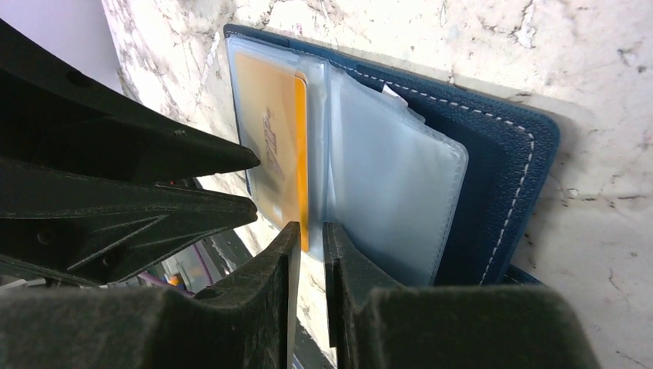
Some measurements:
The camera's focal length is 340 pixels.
Prompt: The gold credit card near (272, 101) vs. the card holder near (509, 136) — which is nearer the gripper?
[A] the card holder [B] the gold credit card
Response: B

